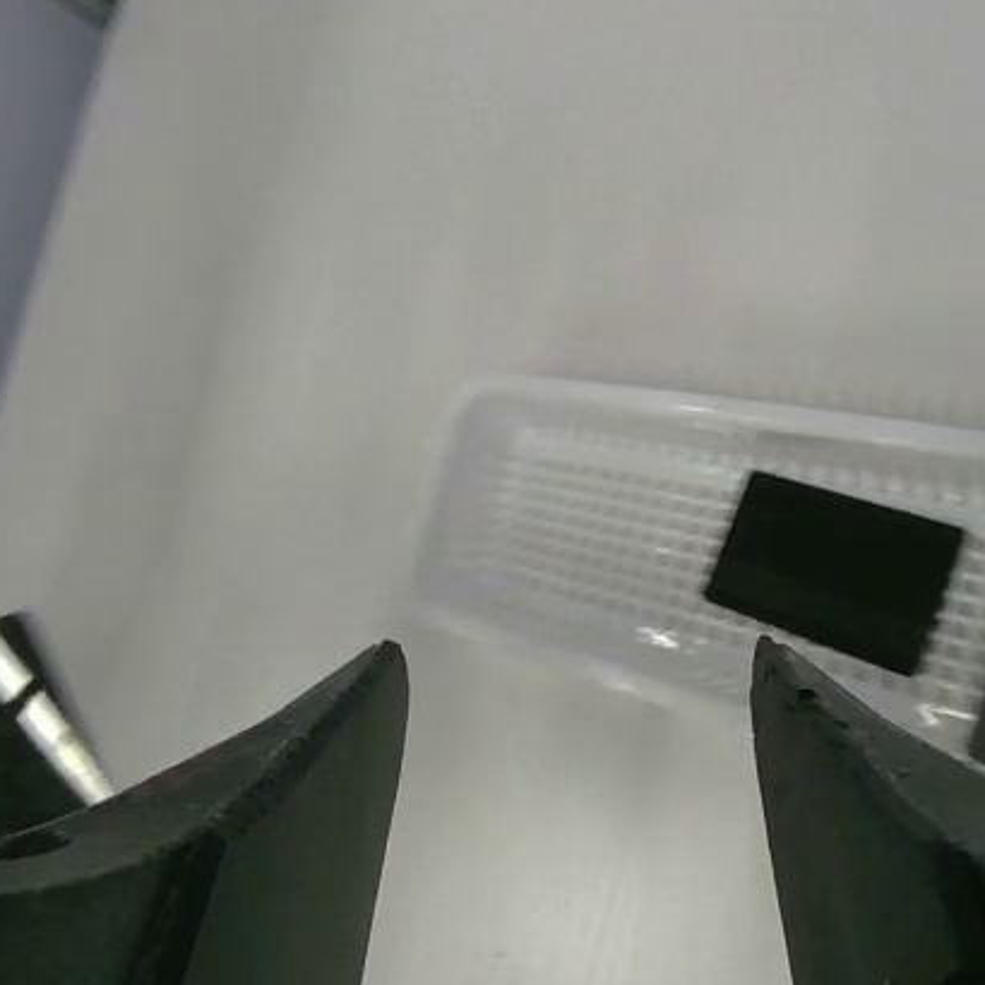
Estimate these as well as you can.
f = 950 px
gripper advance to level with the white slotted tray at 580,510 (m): 0.186
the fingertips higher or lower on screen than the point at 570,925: higher
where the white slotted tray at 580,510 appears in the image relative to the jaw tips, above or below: above
